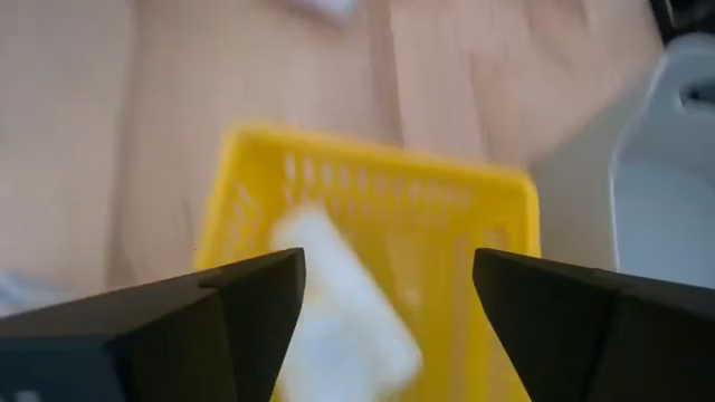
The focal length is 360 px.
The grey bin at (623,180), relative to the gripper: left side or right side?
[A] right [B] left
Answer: [A] right
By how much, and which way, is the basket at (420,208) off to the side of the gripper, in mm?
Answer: 15 mm to the right
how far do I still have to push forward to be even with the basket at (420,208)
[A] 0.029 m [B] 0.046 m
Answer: [B] 0.046 m
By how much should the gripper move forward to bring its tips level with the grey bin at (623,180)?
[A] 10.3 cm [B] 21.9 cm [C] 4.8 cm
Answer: [A] 10.3 cm
